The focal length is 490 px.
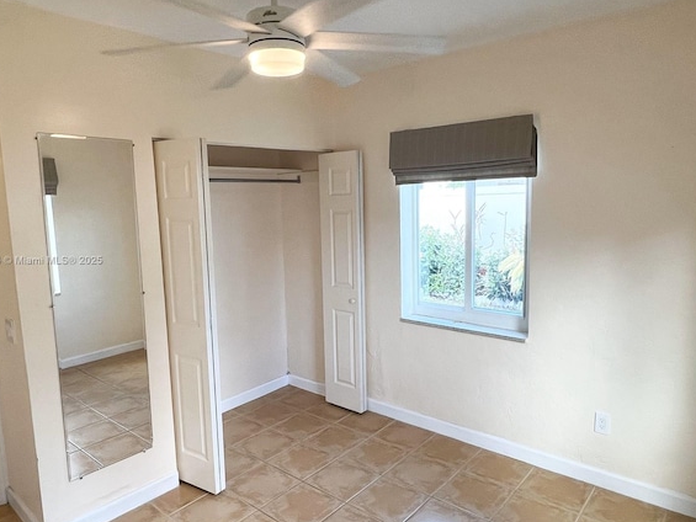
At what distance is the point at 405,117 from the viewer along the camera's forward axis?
11.0 ft

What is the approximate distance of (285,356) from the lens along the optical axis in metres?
4.42

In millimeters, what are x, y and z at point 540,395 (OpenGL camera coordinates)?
(1162, -817, -2990)

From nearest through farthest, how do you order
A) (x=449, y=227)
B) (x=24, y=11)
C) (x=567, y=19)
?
(x=24, y=11) → (x=567, y=19) → (x=449, y=227)

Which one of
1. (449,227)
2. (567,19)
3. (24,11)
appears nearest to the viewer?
(24,11)

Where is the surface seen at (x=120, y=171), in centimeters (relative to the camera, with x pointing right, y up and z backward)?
(-121, 47, -257)

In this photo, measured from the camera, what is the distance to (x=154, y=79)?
2.69 metres

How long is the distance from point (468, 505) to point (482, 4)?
2576 mm

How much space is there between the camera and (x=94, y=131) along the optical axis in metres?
2.47

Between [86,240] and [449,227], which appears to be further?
[449,227]

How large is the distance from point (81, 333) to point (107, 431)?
1.84 feet

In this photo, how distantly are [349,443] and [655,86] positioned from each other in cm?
276

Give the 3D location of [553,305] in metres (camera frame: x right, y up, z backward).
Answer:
(1.20, -0.26, -2.88)

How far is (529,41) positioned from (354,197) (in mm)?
1482

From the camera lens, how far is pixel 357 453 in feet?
10.6

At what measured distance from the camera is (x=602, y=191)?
266cm

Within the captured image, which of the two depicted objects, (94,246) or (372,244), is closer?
(94,246)

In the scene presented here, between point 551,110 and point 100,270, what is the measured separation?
2626mm

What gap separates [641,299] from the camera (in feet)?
8.48

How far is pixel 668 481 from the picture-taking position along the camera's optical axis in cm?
261

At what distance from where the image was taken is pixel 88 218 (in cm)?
248

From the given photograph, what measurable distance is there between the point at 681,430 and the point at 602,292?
2.57ft

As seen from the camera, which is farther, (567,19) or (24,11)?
(567,19)
